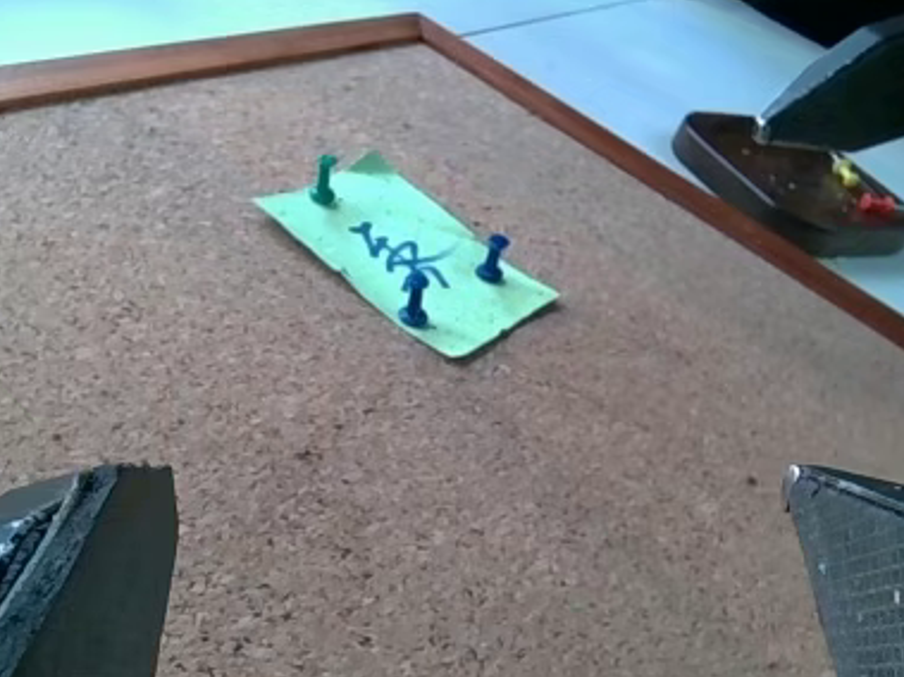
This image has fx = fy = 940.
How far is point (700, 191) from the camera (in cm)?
34.1
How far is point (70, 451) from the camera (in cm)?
17.6
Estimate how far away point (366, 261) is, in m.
0.25
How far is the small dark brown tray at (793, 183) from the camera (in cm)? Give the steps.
Physical span ~ 10.3 cm
Endpoints: (686, 119), (900, 248)
Span in the image = sqrt((900 - 686)**2 + (248 - 119)**2) = 250 px
Depth = focal length * physical span / span in the image = 940 * 10.3 / 250 = 38.7 cm
